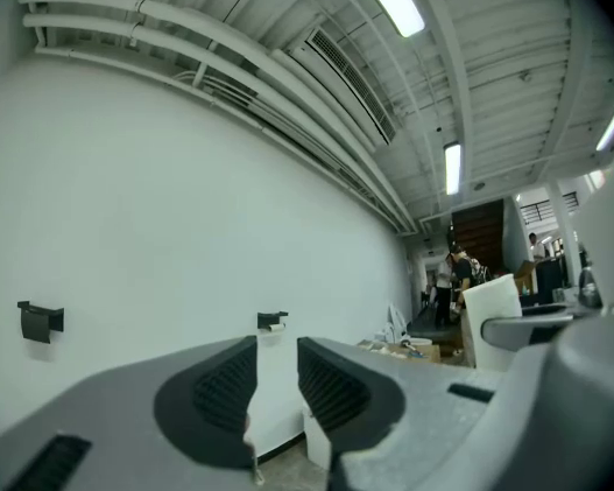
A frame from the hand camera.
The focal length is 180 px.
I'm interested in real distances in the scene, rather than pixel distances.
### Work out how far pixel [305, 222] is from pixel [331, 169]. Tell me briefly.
Close to 2.9 feet.

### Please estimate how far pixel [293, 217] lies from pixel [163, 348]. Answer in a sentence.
It's about 3.9 feet.

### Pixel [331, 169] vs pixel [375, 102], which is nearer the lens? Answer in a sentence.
Pixel [375, 102] is in front.

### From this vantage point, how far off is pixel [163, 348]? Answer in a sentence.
I'd say 1.8 feet.

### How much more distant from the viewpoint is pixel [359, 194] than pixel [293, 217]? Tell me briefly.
About 3.0 feet.

